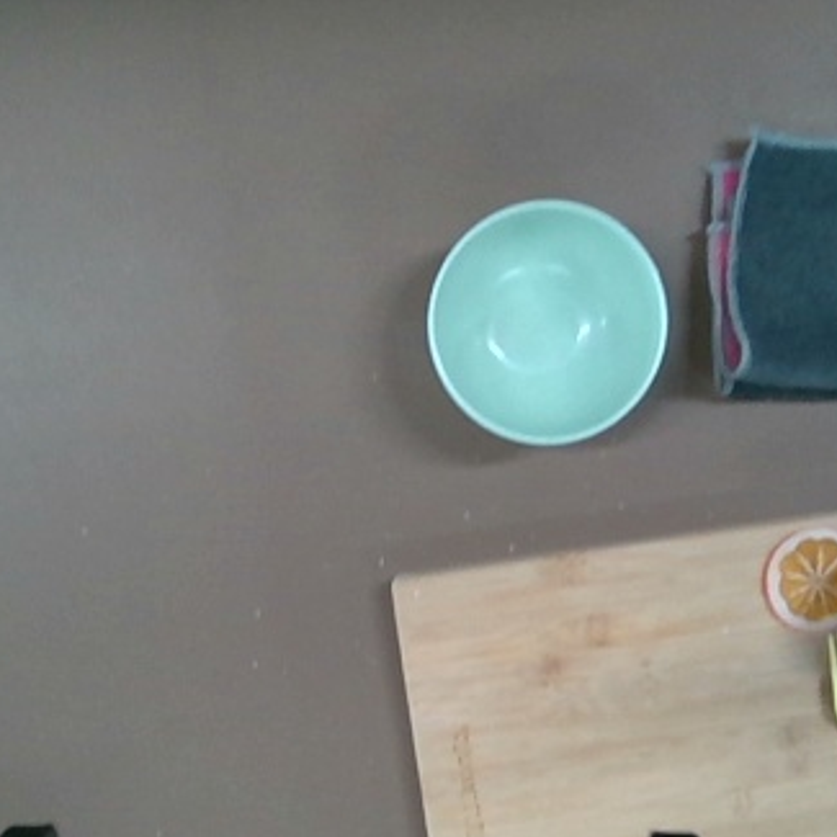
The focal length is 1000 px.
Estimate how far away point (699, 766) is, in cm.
56.6
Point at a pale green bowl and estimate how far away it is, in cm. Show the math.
Pixel: (544, 307)
Endpoints: (547, 202), (547, 444)
Size in pixels = 444 − 202 = 242 px
Physical size ≈ 12.2 cm
Depth = focal length × physical size ÷ size in pixels = 1000 × 12.2 ÷ 242 = 50.4 cm
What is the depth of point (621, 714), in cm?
56.1
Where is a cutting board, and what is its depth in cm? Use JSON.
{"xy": [603, 696], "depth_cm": 56.0}
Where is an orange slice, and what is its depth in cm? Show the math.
Pixel: (815, 567)
Endpoints: (815, 529), (815, 629)
Size in pixels = 629 − 529 = 100 px
Physical size ≈ 5.6 cm
Depth = focal length × physical size ÷ size in pixels = 1000 × 5.6 ÷ 100 = 56.0 cm
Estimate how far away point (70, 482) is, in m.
0.56
